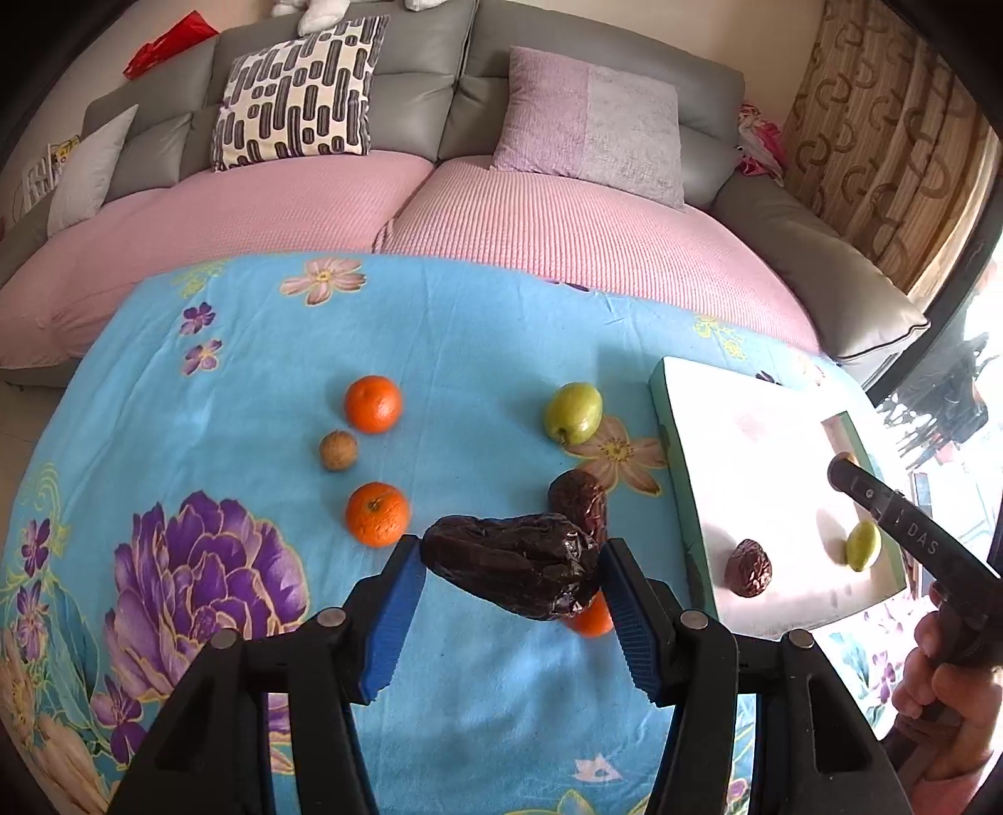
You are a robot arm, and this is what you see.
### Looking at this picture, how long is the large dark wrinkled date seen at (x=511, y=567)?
About 5.2 centimeters.

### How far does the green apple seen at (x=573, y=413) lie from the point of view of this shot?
About 25.3 centimeters.

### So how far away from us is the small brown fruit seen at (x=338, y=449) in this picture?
About 21.8 centimeters.

